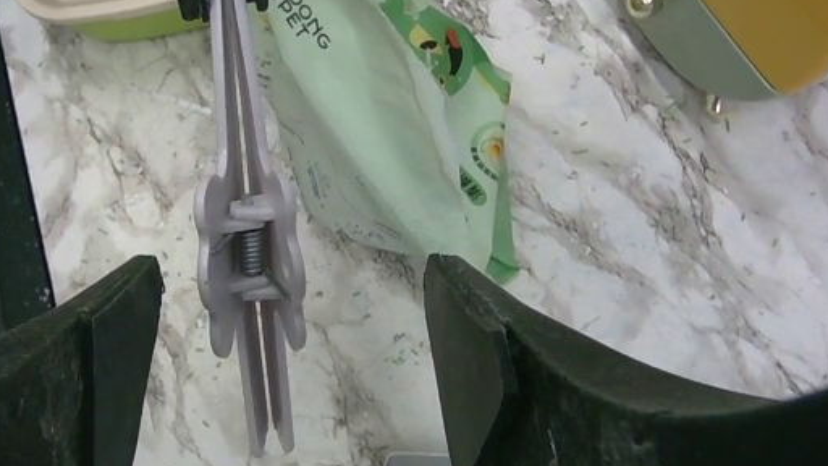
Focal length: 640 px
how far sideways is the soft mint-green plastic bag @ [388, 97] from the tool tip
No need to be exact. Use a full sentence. The left/right gap between the gripper fingers and the soft mint-green plastic bag measures 4 centimetres right.
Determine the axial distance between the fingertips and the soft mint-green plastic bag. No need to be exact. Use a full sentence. To be level with the soft mint-green plastic bag, the gripper must still advance 15 centimetres.
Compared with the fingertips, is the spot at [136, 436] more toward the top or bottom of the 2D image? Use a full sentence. The spot at [136, 436] is closer to the bottom edge than the fingertips.
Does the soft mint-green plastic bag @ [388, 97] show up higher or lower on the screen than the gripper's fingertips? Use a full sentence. In the shot, the soft mint-green plastic bag @ [388, 97] appears higher than the gripper's fingertips.
